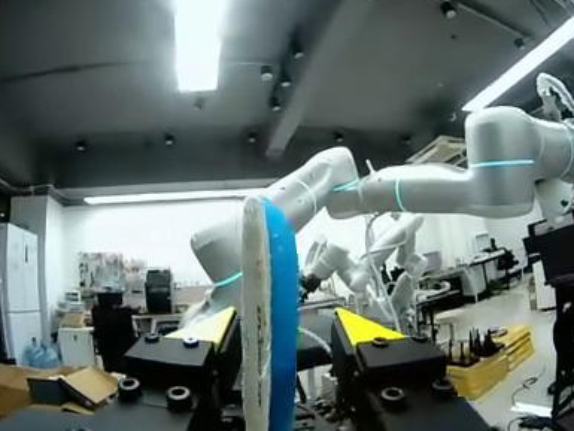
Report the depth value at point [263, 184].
about 191.3 inches
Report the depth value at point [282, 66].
about 130.7 inches
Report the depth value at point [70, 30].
about 81.6 inches
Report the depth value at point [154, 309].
about 154.3 inches
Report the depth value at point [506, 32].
about 109.3 inches
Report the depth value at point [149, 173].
about 173.1 inches
